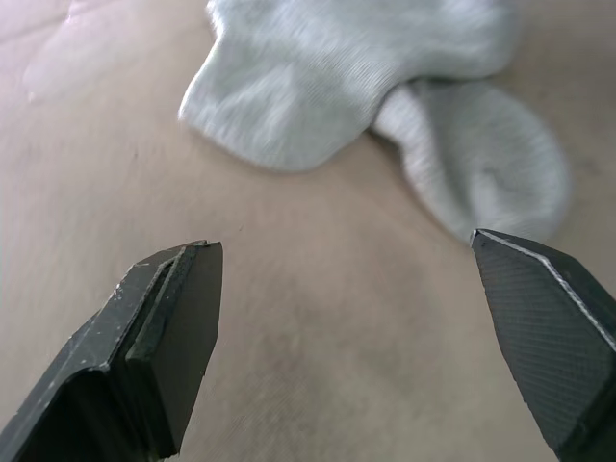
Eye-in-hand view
Question: What depth does the camera see pixel (x=29, y=44) at? Measure in mm.
Answer: Close to 177 millimeters.

Question: Is pixel (x=441, y=206) more distant from the camera than 300 millimeters?
Answer: no

Question: Is the camera more than 220 millimeters away from pixel (x=166, y=110)?
Answer: no

Question: distance pixel (x=441, y=206) and pixel (x=166, y=110)
Measure in mm.
Answer: Around 123 millimeters, point to point.

Question: Say whether pixel (x=352, y=257) sits closer to the lens than pixel (x=589, y=295) does.
Answer: no

Question: Say the depth of pixel (x=347, y=421). Measure in mm.
Answer: It's about 115 millimeters away.

